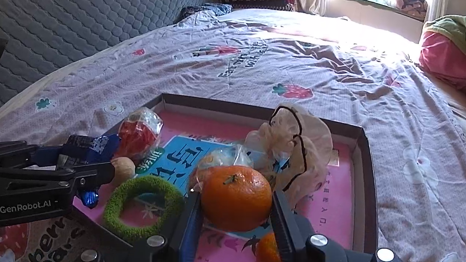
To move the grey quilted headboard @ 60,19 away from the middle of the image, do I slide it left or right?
left
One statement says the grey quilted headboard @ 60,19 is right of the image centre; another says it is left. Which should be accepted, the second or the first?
the second
